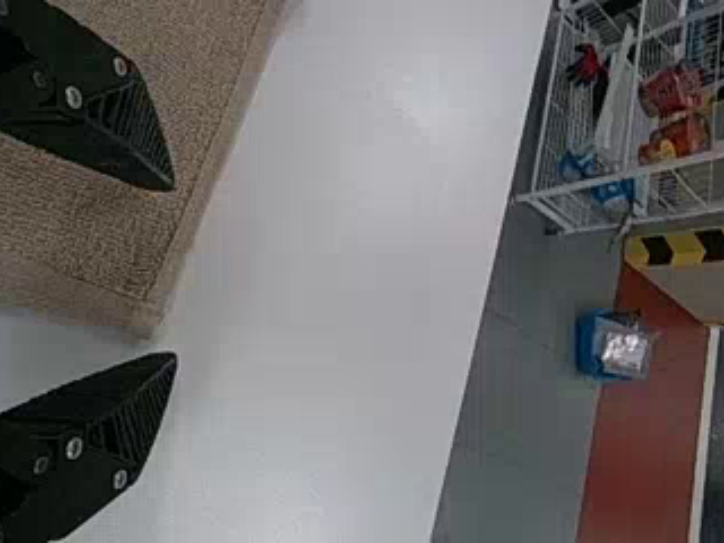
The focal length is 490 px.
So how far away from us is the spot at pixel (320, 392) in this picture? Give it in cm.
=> Somewhere near 23.7 cm.
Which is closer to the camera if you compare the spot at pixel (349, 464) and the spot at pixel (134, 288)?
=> Should be the spot at pixel (134, 288).
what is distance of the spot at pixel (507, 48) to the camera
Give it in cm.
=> Roughly 33.9 cm from the viewpoint.
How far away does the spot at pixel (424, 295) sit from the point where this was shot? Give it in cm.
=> Estimated at 28.0 cm.
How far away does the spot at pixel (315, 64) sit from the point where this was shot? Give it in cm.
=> The camera is 25.1 cm from the spot at pixel (315, 64).
